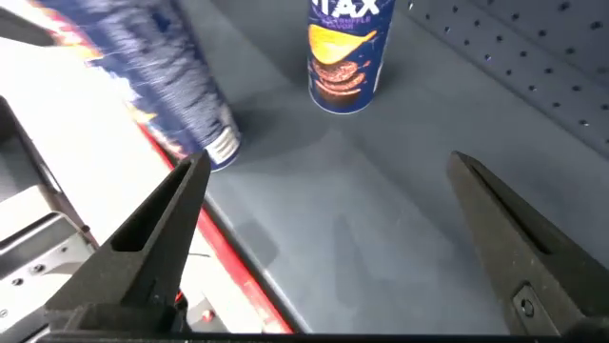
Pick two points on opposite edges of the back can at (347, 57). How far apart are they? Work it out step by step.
Physical size ≈ 5.6 cm
Edge pixels: (309, 57), (383, 57)
Size in pixels = 383 - 309 = 74 px
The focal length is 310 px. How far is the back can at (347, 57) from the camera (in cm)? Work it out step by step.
Depth = focal length · physical size / size in pixels = 310 · 5.6 / 74 = 23.5 cm
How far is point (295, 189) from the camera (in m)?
0.264
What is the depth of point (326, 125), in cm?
28.6
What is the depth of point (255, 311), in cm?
23.8
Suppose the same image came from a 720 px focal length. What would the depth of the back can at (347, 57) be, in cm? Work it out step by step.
Depth = focal length · physical size / size in pixels = 720 · 5.6 / 74 = 54.5 cm
